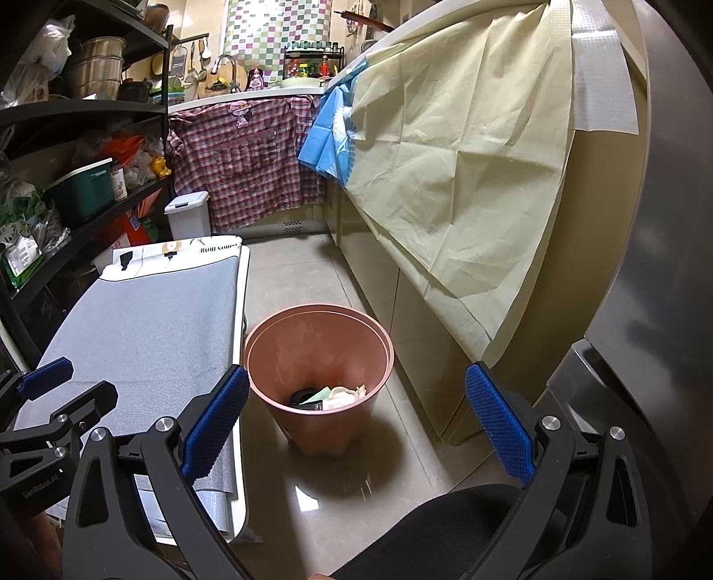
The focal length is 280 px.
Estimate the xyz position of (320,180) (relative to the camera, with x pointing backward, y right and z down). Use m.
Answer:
(-1.291, -0.182, -0.561)

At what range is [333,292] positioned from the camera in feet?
3.50

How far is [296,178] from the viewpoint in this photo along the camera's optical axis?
1271 millimetres

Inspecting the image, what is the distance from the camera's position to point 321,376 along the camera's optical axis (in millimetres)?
603

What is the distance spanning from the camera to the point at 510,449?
0.07 m

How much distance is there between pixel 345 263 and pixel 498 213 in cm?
106.6

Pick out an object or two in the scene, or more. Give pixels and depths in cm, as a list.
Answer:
- trash [341,395]: 56.4 cm
- pink bin [319,357]: 57.8 cm

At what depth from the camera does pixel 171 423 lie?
0.209 ft

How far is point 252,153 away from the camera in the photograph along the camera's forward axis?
45.22 inches

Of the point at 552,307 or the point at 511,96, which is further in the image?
the point at 552,307

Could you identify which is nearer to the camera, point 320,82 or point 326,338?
point 326,338

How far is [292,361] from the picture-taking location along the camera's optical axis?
0.56m

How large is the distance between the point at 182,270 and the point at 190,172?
872 mm

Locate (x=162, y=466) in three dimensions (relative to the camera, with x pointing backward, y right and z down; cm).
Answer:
(-4.7, -5.0, 4.5)

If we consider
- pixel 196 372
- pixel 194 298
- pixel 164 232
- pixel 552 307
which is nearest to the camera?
pixel 552 307

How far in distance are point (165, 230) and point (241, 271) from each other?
0.98 m

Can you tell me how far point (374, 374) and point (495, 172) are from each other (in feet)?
1.32

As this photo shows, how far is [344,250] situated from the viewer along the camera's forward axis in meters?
1.08
